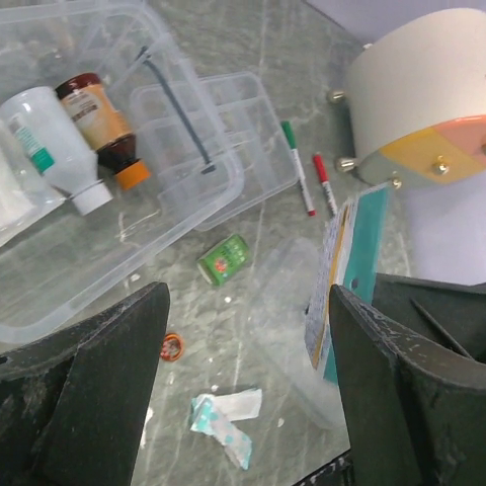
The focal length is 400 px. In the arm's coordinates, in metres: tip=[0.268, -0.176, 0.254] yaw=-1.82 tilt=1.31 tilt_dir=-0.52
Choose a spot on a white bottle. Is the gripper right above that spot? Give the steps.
White bottle: at (35, 116)
Where the gripper would land: (52, 338)
Gap right in the image ≈ -0.054 m
Gap up in the image ≈ 0.156 m
Image right, in the arm's axes = (cos(yaw), sin(yaw)) = (cos(-1.82), sin(-1.82)) = (-0.247, -0.969)
Image up, in the arm's axes = (-sin(yaw), cos(yaw)) = (0.969, -0.247)
Move = gap right × image right + gap up × image up = -0.054 × (-0.247, -0.969) + 0.156 × (0.969, -0.247) = (0.165, 0.014) m
New position = tip + move = (0.268, -0.176) + (0.165, 0.014) = (0.433, -0.162) m
Distance to move = √(0.165² + 0.014²) = 0.166 m
Lined up (within 0.02 m)? 0.166 ≥ 0.02, so no
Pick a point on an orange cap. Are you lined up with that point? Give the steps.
Orange cap: at (137, 172)
Where the gripper would land: (52, 338)
Gap right in the image ≈ 0.034 m
Gap up in the image ≈ 0.147 m
Image right, in the arm's axes = (cos(yaw), sin(yaw)) = (cos(-1.82), sin(-1.82)) = (-0.247, -0.969)
Image up, in the arm's axes = (-sin(yaw), cos(yaw)) = (0.969, -0.247)
Move = gap right × image right + gap up × image up = 0.034 × (-0.247, -0.969) + 0.147 × (0.969, -0.247) = (0.134, -0.069) m
New position = tip + move = (0.268, -0.176) + (0.134, -0.069) = (0.402, -0.245) m
Distance to move = √(0.134² + (-0.069)²) = 0.151 m
Lined up (within 0.02 m)? 0.151 ≥ 0.02, so no
